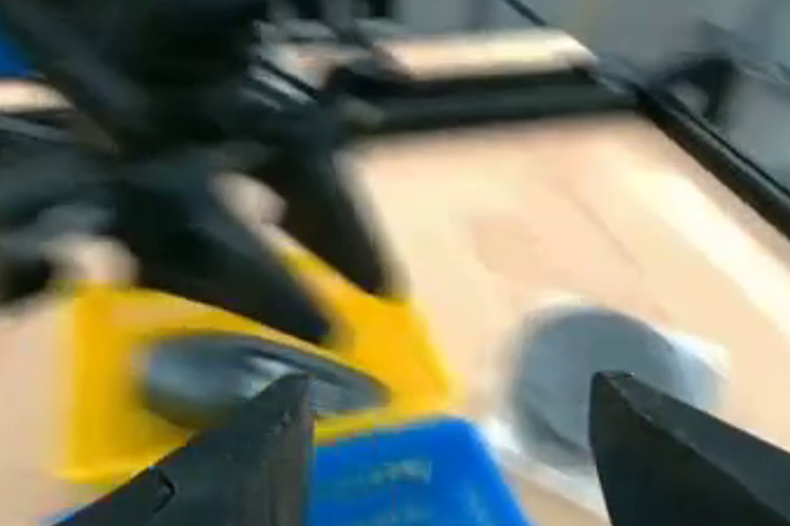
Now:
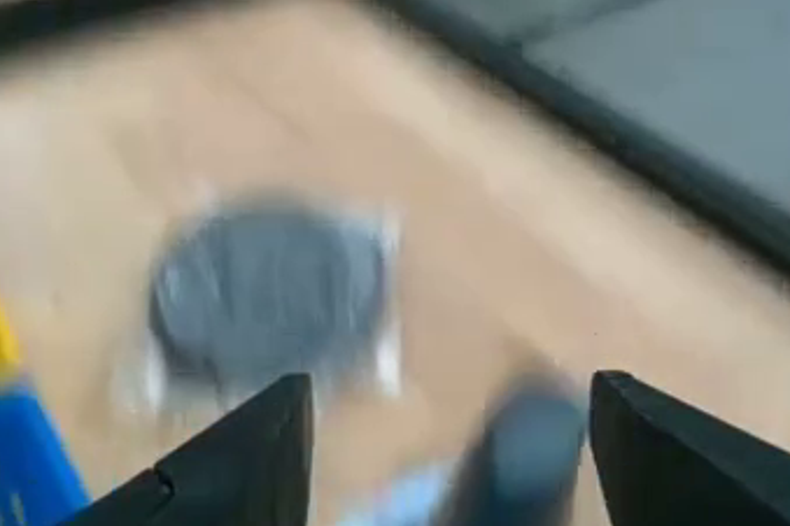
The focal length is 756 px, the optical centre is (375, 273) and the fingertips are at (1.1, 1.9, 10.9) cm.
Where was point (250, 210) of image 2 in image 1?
[597, 319]
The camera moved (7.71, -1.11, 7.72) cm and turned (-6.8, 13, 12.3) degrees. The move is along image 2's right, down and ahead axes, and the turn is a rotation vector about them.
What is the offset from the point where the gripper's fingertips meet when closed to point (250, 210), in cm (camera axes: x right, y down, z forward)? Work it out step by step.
In image 1: (597, 319)
Lens distortion: small
With the camera's turn undone = (597, 319) rotated by (6.8, -13, -12.3) degrees = (416, 201)
Disparity in x = 416 - 250 = 166 px
Pixels from centre = 416 - 375 = 41 px
Depth = (focal length * move right - pixels from centre * move ahead) / disparity = (756 * 7.71 - 41 * 7.72) / 166 = (5828.76 - 316.52) / 166 = 5512.24 / 166 = 33.2 cm
Right of the camera = (x - centre x) * depth / focal length = (250 - 375) * 33.2 / 756 = -5.5 cm
Down from the camera = (y - centre y) * depth / focal length = (210 - 273) * 33.2 / 756 = -2.8 cm
From the fingertips = (right, down, depth) - fingertips = (-5.5, -2.8, 33.2) - (1.1, 1.9, 10.9) = (-6.6, -4.7, 22.3) cm
Between the fingers? no
